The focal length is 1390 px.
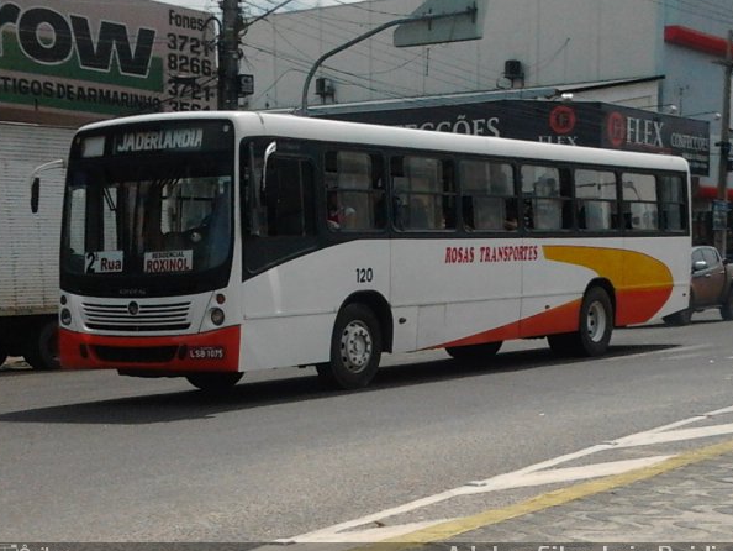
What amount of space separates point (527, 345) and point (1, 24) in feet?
43.6

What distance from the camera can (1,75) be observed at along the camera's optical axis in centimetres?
2860

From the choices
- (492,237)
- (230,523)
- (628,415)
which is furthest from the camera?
(492,237)

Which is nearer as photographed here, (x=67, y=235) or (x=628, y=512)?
(x=628, y=512)

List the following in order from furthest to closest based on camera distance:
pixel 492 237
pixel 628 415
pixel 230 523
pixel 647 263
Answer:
pixel 647 263, pixel 492 237, pixel 628 415, pixel 230 523

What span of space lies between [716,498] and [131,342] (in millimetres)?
6980

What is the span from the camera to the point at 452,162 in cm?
1668

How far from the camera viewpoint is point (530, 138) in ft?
146

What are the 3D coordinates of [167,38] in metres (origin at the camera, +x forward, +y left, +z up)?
(32.26, 4.63, 5.50)

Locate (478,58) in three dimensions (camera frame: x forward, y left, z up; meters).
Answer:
(58.79, -4.74, 9.19)

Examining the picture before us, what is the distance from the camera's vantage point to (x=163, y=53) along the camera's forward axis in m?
32.2

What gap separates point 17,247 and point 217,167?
301 inches

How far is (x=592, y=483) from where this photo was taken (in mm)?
8950

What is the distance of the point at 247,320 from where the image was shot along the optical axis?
13579 mm

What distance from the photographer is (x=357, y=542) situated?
7230 millimetres

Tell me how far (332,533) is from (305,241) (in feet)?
23.3

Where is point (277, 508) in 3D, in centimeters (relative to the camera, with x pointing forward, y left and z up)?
(826, 53, -139)

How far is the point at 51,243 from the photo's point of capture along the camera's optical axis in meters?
20.9

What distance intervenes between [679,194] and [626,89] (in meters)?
31.0

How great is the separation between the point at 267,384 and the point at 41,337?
18.8 ft

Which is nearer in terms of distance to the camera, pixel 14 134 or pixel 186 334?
pixel 186 334

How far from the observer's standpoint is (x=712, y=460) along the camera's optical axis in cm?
991

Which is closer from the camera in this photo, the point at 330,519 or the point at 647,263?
the point at 330,519
